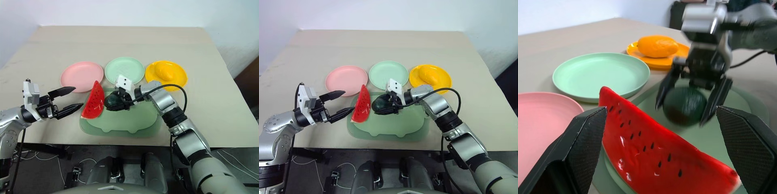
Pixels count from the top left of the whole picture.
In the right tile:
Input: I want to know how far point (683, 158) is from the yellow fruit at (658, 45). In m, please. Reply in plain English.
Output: Taking depth into account, point (683, 158) and the yellow fruit at (658, 45) are 0.346 m apart.
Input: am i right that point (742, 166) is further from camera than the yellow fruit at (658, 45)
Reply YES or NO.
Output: NO.
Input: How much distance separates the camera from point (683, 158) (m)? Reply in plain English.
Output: In camera coordinates, point (683, 158) has a depth of 0.121 m.
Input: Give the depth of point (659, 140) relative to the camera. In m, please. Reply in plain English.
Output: From the viewpoint of this photo, point (659, 140) is 0.134 m away.
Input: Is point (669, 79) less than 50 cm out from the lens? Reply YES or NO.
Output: YES.
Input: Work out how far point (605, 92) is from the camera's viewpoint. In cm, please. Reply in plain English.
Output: The camera is separated from point (605, 92) by 17.0 cm.
